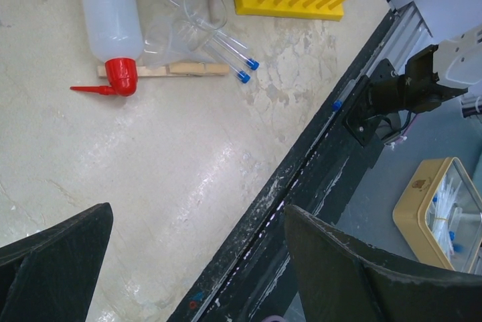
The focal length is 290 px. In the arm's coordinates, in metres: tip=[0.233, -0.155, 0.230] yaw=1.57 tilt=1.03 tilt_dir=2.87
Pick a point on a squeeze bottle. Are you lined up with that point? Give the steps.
Squeeze bottle: pixel (112, 15)
Going straight down, the gripper lands at: (128, 204)
Gap right in the picture: about -0.035 m
Gap up in the picture: about 0.200 m
Picture right, in the arm's axes = (cos(yaw), sin(yaw)) = (cos(1.57), sin(1.57)) = (0.001, 1.000)
Picture up, in the arm's axes = (-sin(yaw), cos(yaw)) = (-1.000, 0.001)
Move = gap right * picture right + gap up * picture up = -0.035 * (0.001, 1.000) + 0.200 * (-1.000, 0.001) = (-0.200, -0.035) m
Goal = tip + move = (0.233, -0.155) + (-0.200, -0.035) = (0.033, -0.190) m
Distance to move = sqrt((-0.200)^2 + (-0.035)^2) = 0.203 m
Lined up (within 0.02 m)? 0.203 >= 0.02, so no
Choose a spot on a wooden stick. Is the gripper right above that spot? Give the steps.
Wooden stick: pixel (177, 70)
Going straight down, the gripper lands at: (128, 204)
Gap right in the picture: about 0.051 m
Gap up in the picture: about 0.173 m
Picture right, in the arm's axes = (cos(yaw), sin(yaw)) = (cos(1.57), sin(1.57)) = (0.001, 1.000)
Picture up, in the arm's axes = (-sin(yaw), cos(yaw)) = (-1.000, 0.001)
Move = gap right * picture right + gap up * picture up = 0.051 * (0.001, 1.000) + 0.173 * (-1.000, 0.001) = (-0.173, 0.051) m
Goal = tip + move = (0.233, -0.155) + (-0.173, 0.051) = (0.060, -0.104) m
Distance to move = sqrt((-0.173)^2 + 0.051^2) = 0.180 m
Lined up (within 0.02 m)? 0.180 >= 0.02, so no
